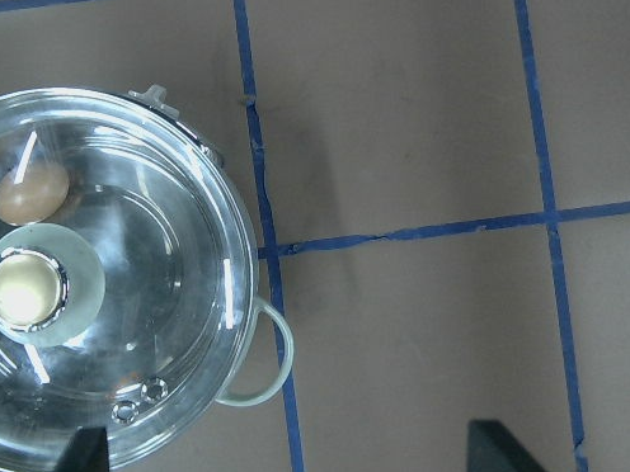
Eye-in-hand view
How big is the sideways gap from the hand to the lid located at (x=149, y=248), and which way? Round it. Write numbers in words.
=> left eight centimetres
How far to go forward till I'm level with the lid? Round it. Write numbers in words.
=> twenty-nine centimetres
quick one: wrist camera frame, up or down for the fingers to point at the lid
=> up
